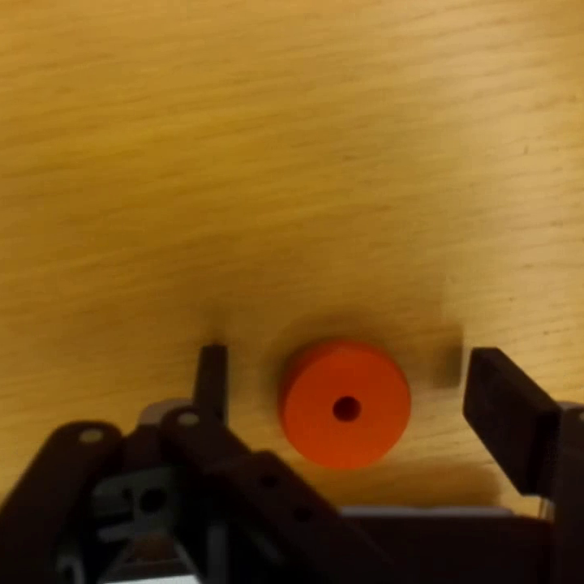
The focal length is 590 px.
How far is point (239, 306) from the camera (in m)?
0.17
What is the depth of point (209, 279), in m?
0.16
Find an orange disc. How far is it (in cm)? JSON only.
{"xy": [345, 406], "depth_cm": 16.9}
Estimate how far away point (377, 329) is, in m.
0.17
